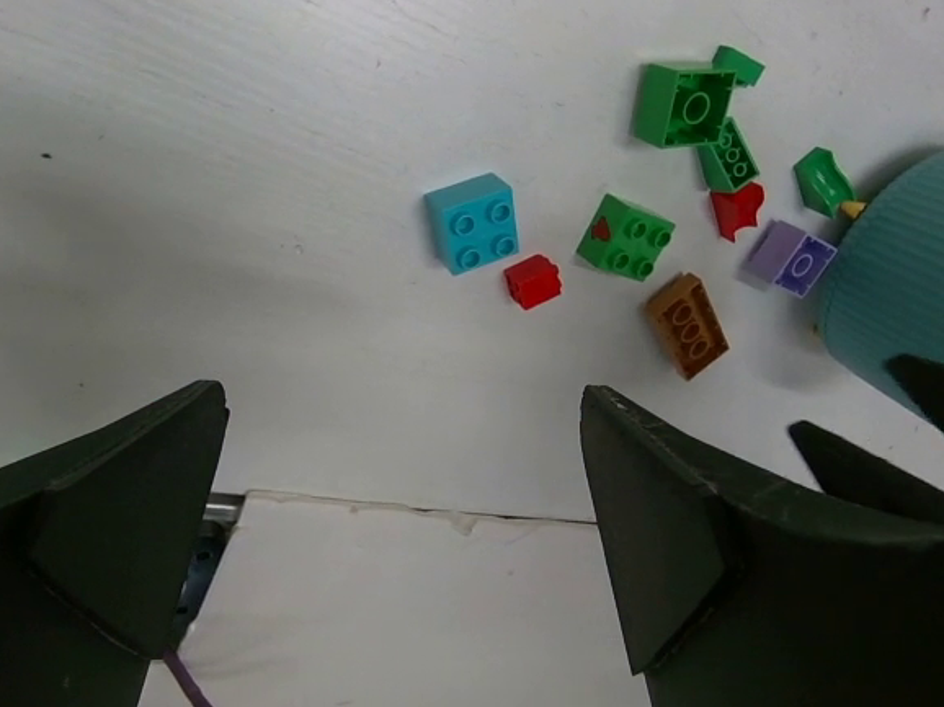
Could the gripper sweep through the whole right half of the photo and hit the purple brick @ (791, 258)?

Yes.

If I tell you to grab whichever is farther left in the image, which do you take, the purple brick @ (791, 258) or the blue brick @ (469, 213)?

The blue brick.

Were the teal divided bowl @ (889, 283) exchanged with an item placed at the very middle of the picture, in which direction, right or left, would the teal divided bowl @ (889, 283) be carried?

Left.

